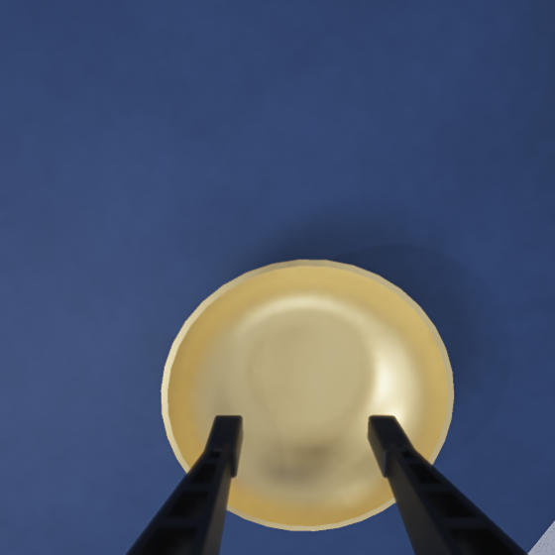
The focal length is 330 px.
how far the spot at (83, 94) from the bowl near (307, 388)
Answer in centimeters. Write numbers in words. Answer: Twenty-one centimetres.
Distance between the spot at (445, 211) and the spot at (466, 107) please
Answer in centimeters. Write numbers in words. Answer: Six centimetres.
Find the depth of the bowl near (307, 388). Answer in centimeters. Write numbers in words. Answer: Twenty centimetres.
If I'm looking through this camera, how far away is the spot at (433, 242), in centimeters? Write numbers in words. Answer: Nineteen centimetres.
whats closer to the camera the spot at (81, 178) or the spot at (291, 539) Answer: The spot at (81, 178).
